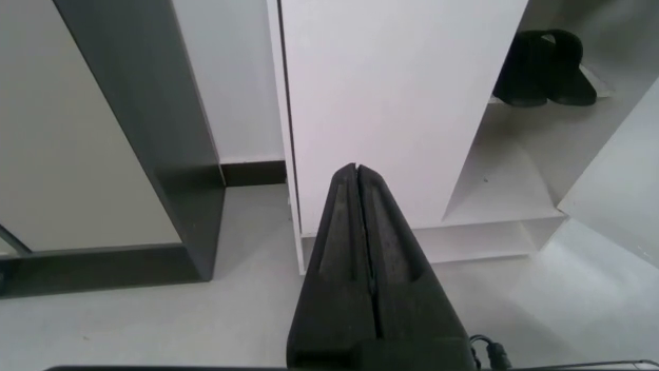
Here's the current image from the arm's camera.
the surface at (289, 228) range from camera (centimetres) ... 71.9
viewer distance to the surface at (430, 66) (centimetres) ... 36.3
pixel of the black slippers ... (547, 71)
